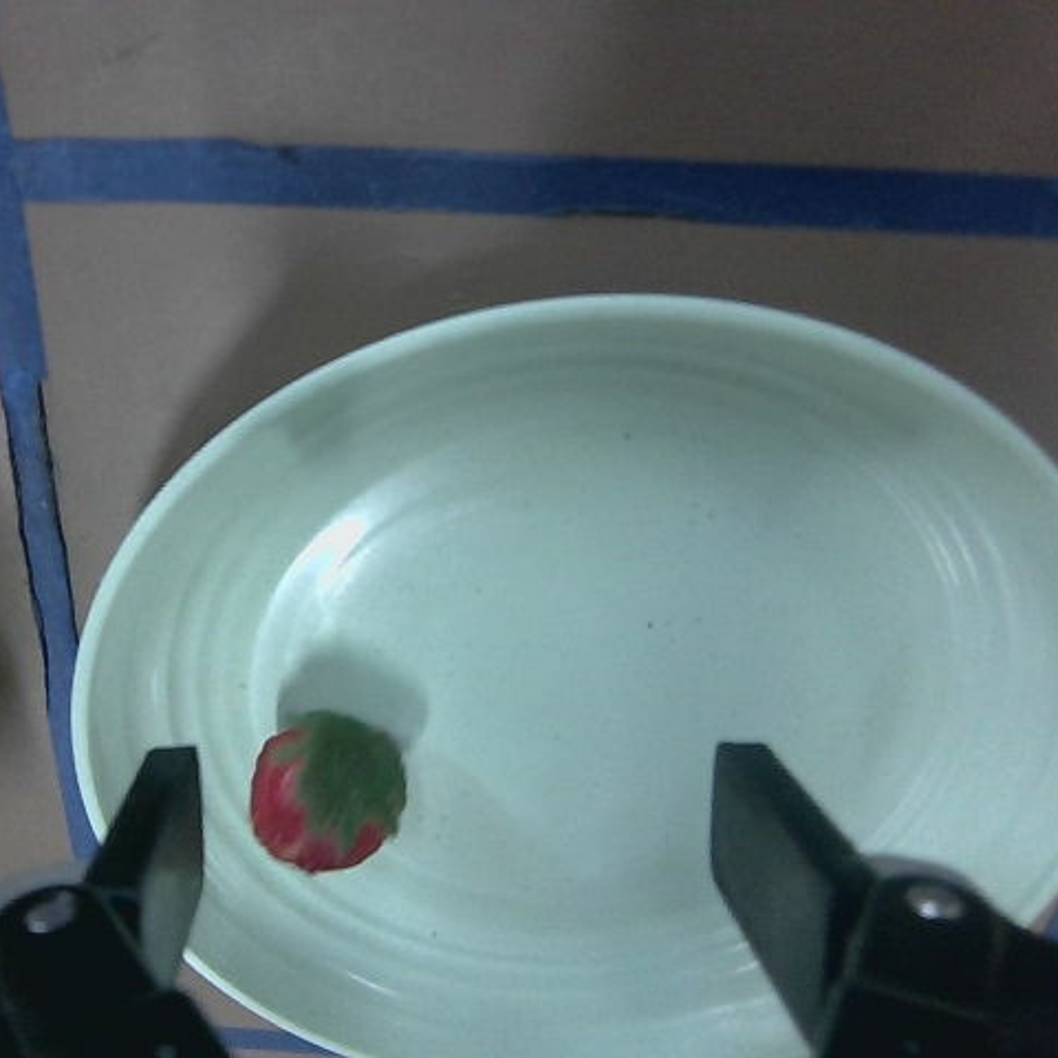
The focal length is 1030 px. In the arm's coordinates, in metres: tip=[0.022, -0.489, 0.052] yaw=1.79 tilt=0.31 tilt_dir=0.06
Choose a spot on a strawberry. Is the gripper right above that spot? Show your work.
Strawberry: pixel (329, 776)
Where the gripper would land: (459, 607)
Offset right in the image ≈ -0.026 m
Offset up in the image ≈ -0.034 m
Image right, in the arm's axes = (cos(yaw), sin(yaw)) = (cos(1.79), sin(1.79)) = (-0.217, 0.976)
Image up, in the arm's axes = (-sin(yaw), cos(yaw)) = (-0.976, -0.217)
Move = offset right · image right + offset up · image up = -0.026 · (-0.217, 0.976) + (-0.034) · (-0.976, -0.217) = (0.039, -0.018) m
Target = tip + move = (0.022, -0.489) + (0.039, -0.018) = (0.061, -0.507) m
Length of the move = √(0.039² + (-0.018)²) = 0.043 m
Lined up (within 0.02 m)? 0.043 ≥ 0.02, so no
